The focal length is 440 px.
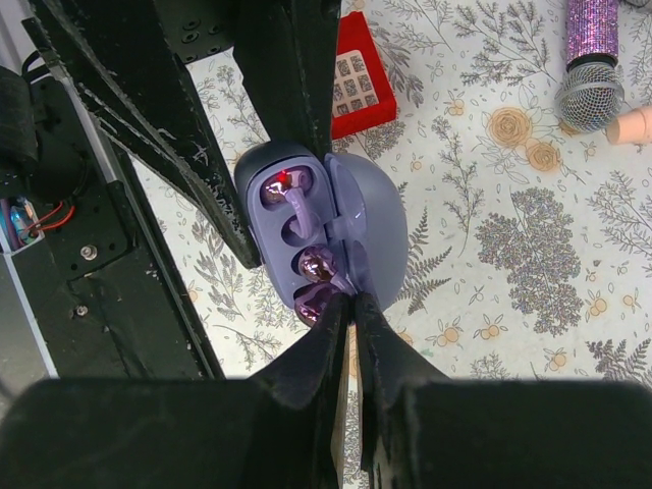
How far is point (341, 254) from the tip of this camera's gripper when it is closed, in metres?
0.018

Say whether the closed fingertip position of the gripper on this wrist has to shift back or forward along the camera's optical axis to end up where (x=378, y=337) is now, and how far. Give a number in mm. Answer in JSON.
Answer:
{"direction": "back", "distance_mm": 48}

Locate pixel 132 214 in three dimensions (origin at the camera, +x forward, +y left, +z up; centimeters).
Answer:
(42.9, 18.2, 2.8)

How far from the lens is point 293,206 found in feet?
0.422

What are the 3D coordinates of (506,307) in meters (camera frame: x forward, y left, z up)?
(0.376, -0.159, -0.055)

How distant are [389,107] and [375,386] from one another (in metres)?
0.346

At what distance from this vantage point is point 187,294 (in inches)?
16.30

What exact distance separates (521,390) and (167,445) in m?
0.026

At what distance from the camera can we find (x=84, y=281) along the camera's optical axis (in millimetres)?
422

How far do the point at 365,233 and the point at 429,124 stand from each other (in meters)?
0.310

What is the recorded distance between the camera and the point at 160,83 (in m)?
0.110

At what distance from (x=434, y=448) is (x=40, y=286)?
483 millimetres

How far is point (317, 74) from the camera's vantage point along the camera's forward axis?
5.28 inches

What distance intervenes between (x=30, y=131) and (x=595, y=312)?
0.477 m

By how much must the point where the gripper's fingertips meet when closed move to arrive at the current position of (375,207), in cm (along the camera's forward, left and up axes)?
(-2.0, -0.6, 3.1)

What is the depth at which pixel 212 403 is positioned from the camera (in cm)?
3.3

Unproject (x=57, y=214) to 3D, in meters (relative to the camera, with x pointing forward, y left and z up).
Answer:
(0.428, 0.251, 0.028)

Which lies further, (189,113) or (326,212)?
(326,212)

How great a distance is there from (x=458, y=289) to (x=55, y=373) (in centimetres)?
37.5

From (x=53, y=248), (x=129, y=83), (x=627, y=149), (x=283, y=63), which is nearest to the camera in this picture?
(x=129, y=83)

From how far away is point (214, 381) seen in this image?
0.034m

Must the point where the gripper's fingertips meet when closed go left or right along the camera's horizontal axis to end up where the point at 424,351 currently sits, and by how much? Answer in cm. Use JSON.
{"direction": "right", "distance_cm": 7.7}

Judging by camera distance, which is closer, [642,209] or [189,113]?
[189,113]

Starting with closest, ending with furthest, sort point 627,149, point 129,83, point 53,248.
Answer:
point 129,83 < point 627,149 < point 53,248

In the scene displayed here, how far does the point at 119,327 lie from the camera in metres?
0.414

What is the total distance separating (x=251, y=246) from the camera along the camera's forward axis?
154mm

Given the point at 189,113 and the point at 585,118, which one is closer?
the point at 189,113
